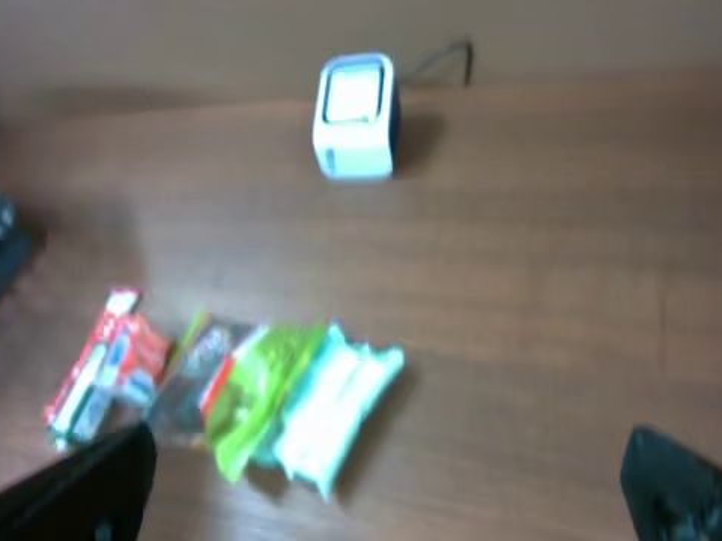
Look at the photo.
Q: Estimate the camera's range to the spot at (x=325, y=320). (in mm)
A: About 481 mm
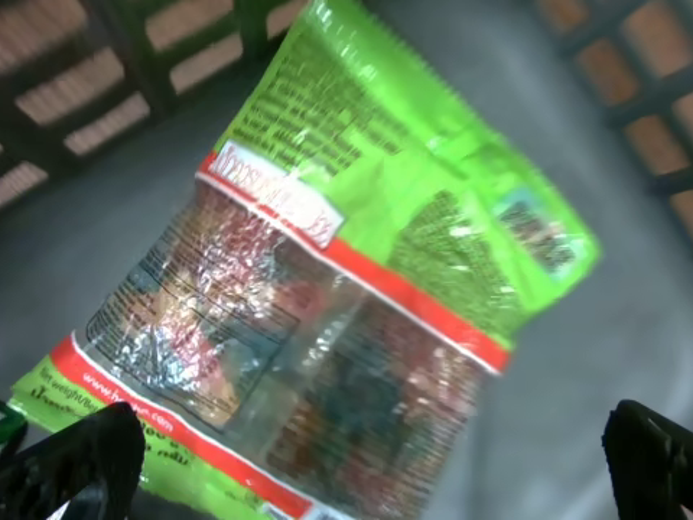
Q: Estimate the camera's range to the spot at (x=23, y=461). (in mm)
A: About 71 mm
